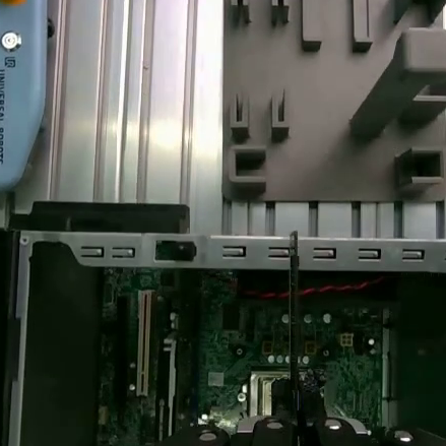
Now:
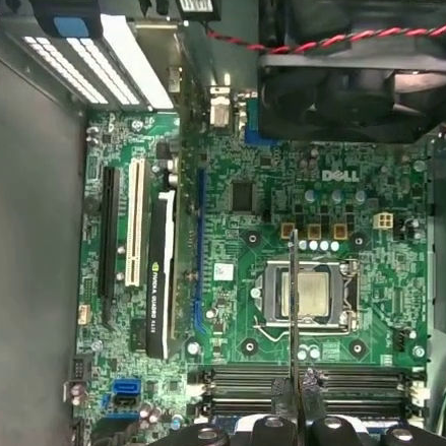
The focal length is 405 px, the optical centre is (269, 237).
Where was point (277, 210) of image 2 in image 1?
[259, 329]
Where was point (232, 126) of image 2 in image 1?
hidden
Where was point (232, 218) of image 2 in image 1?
[222, 335]
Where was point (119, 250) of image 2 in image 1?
[131, 365]
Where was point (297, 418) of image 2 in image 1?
on the gripper
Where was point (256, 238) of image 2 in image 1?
[242, 351]
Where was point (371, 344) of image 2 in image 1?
hidden
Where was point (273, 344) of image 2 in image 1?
hidden
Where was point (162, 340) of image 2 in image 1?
out of view
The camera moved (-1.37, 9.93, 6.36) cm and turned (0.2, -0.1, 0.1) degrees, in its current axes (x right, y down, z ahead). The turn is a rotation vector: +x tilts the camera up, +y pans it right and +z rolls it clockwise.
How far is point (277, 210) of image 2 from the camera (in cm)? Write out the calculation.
Same point in image 1: (259, 329)
Lens distortion: small
Without the rotation = (259, 329) rotated by (-0.2, 0.1, -0.1) degrees = (260, 331)
Disparity in y = 331 - 210 = 121 px
Pixels from centre = 331 - 237 = 94 px
Depth = (focal length * move down - pixels from centre * move ahead) / disparity = (405 * 9.93 - 94 * 6.36) / 121 = (4021.65 - 597.84) / 121 = 3423.81 / 121 = 28.3 cm
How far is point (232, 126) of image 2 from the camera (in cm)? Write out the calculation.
Same point in image 1: hidden, so can't triangulate
Depth ~ 28.2 cm
